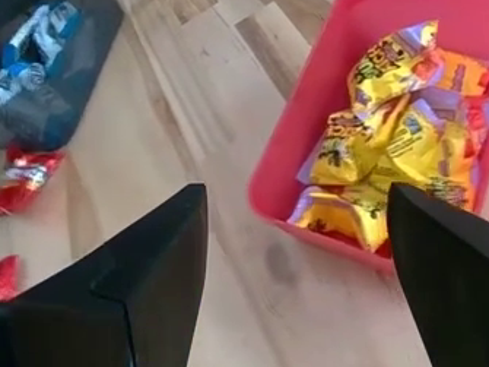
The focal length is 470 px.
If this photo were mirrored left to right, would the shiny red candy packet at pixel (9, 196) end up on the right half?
yes
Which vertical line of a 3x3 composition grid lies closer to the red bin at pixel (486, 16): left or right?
right
